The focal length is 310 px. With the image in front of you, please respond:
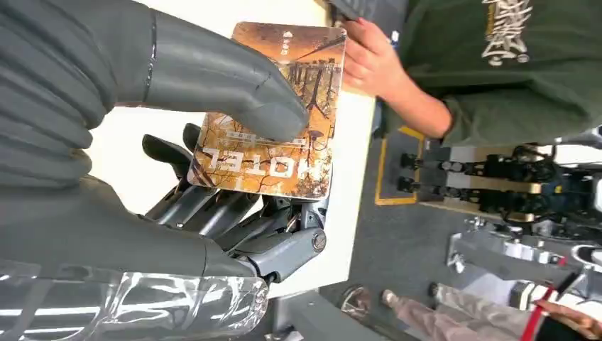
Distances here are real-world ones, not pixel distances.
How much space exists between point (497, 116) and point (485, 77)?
8.1 centimetres

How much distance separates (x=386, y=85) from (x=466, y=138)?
0.26 metres

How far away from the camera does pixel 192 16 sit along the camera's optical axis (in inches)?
12.76

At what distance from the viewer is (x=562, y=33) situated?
1.786 feet

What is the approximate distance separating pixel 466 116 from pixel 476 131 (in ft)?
0.12

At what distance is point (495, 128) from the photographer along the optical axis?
611 millimetres

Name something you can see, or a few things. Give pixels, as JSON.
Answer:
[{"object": "hotel card", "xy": [281, 165]}]

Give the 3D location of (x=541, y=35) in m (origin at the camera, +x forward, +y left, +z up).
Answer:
(0.561, -0.443, 0.253)

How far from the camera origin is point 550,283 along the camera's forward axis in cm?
300.6

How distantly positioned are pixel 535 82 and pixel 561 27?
10.2 cm

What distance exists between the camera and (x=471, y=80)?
62.8 cm

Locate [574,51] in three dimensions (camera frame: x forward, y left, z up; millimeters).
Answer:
(532, -478, 213)

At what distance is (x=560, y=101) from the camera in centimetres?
55.0

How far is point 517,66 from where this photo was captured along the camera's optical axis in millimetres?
580

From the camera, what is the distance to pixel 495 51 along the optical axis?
23.78 inches
